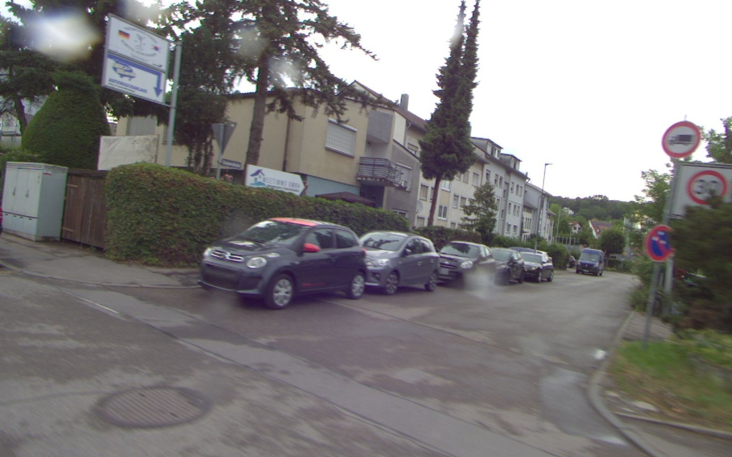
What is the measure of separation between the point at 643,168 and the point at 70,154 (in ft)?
93.2

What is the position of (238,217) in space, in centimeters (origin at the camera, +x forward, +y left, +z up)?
(1050, 290, 23)

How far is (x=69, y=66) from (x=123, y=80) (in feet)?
24.7

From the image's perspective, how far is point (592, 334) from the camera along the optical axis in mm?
9225

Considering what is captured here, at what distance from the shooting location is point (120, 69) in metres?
9.07

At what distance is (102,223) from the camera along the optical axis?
9975 mm

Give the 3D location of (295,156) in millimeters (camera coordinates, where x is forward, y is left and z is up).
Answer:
(19641, 3004, 2959)

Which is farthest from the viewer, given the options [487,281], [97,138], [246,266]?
[487,281]

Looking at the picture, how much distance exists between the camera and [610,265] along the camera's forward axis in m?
75.4

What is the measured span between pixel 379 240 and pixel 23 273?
7904 mm

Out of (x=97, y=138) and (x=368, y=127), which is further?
(x=368, y=127)

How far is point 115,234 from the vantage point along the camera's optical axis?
31.2 ft

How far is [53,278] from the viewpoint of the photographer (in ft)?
24.4

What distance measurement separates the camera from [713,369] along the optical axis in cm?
532

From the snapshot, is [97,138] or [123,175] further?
[97,138]

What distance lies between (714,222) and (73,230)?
1231 centimetres

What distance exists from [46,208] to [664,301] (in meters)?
17.6

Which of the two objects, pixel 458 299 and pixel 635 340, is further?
pixel 458 299

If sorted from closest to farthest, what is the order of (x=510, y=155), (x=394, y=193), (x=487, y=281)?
(x=487, y=281), (x=394, y=193), (x=510, y=155)

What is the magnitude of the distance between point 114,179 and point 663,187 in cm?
2598

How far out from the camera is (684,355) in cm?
605

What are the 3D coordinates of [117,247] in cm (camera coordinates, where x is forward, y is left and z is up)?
(954, 506, -39)

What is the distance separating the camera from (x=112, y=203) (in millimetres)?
9653
